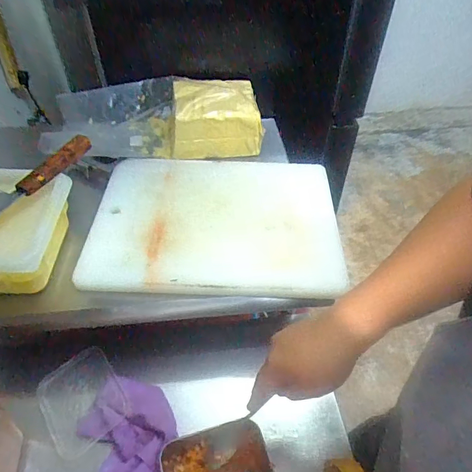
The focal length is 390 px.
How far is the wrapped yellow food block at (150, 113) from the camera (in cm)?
77.0
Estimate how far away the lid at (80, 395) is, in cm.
56.6
